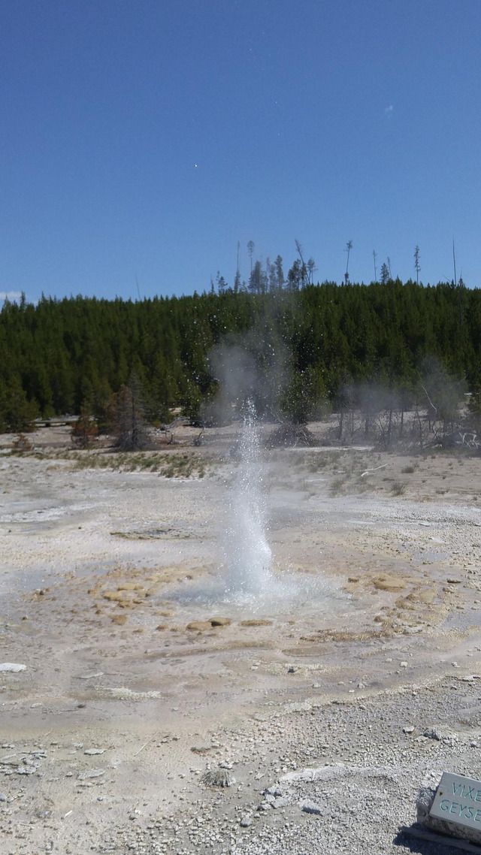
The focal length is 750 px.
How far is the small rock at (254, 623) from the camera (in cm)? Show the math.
Opposite edges: (240, 623), (272, 623)
Real span: about 29.1 cm
Span in the image = 272 - 240 = 32 px
Distance = focal length * real span / span in the image = 750 * 29.1 / 32 = 682.0 cm
